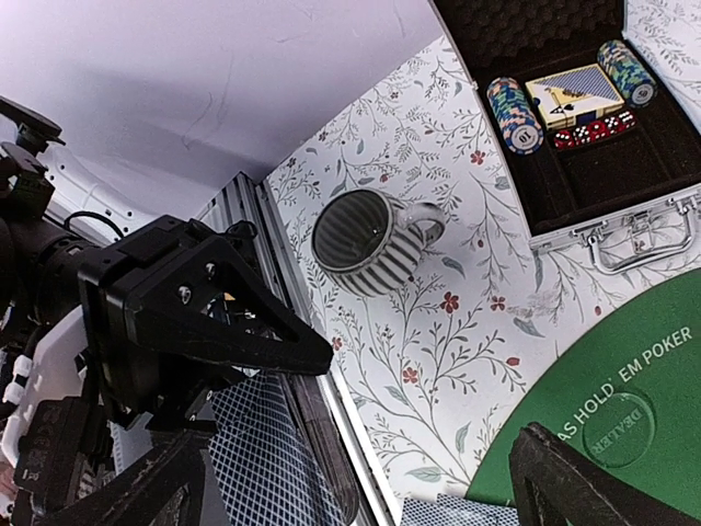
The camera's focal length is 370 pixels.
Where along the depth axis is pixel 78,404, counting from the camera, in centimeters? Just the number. 9.8
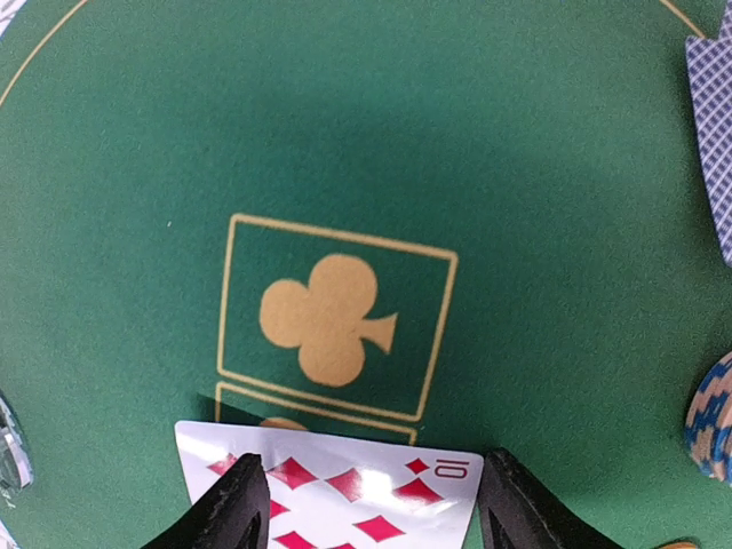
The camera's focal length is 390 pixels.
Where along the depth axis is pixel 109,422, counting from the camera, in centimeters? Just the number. 10.7
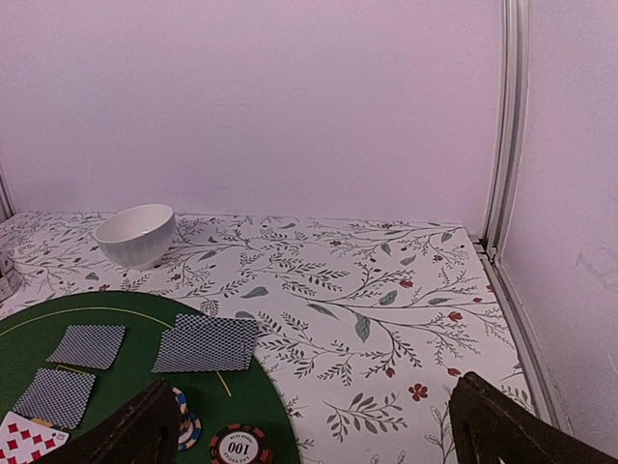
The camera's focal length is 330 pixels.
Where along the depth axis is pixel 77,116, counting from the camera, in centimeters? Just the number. 52.7
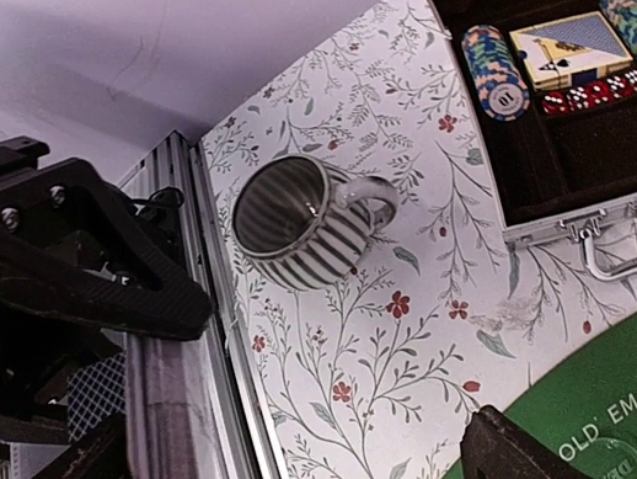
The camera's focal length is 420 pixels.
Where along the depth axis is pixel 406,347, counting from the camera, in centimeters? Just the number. 28.7
